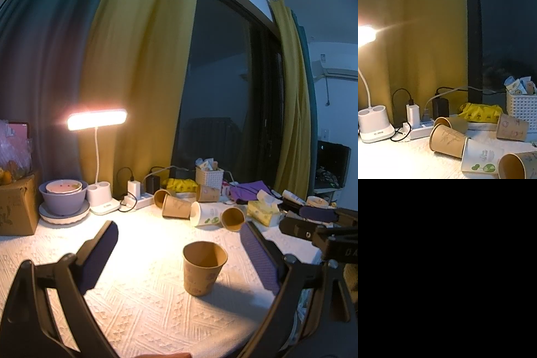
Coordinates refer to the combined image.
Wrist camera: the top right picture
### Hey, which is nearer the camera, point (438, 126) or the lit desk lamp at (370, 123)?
Looking at point (438, 126) and the lit desk lamp at (370, 123), what sits nearer the lens is point (438, 126).

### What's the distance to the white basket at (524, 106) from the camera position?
The white basket at (524, 106) is at a depth of 22.8 in.

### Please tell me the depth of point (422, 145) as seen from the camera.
Point (422, 145) appears at a camera distance of 21.5 in.

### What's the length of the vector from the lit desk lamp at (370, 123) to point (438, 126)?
The 3D distance between the lit desk lamp at (370, 123) and point (438, 126) comes to 8.9 in.

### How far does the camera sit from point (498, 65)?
The photo places point (498, 65) at a depth of 29.4 in.

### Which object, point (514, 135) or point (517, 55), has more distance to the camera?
Comparing how far point (514, 135) and point (517, 55) are from the camera, the farther is point (517, 55).

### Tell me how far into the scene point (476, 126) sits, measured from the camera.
Point (476, 126) appears at a camera distance of 24.6 in.

